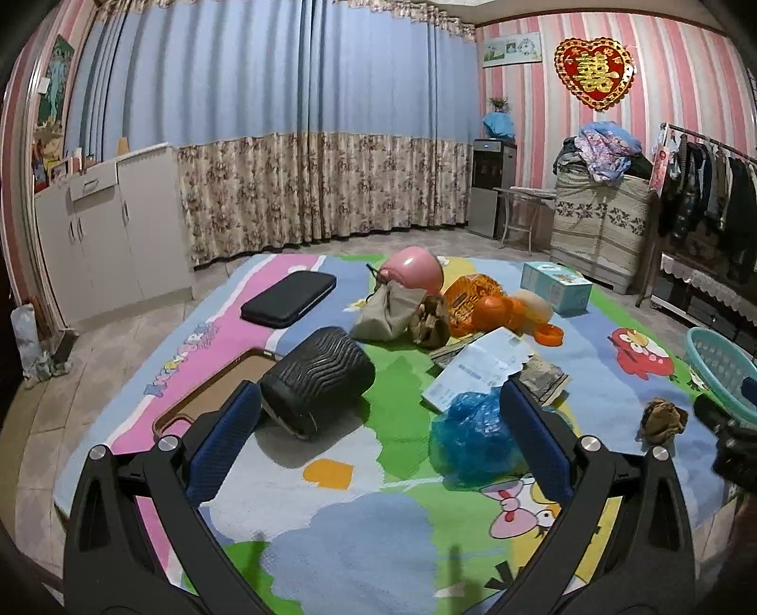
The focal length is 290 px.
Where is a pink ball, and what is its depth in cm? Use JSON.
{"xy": [412, 272], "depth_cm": 35.9}
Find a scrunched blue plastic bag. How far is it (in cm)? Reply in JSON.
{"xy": [473, 435], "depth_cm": 15.5}
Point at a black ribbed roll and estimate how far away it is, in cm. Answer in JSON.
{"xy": [317, 379], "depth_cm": 18.8}
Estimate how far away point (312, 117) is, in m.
1.944
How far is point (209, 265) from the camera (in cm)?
200.0
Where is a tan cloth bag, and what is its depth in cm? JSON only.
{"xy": [388, 312], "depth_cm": 31.2}
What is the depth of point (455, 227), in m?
3.098
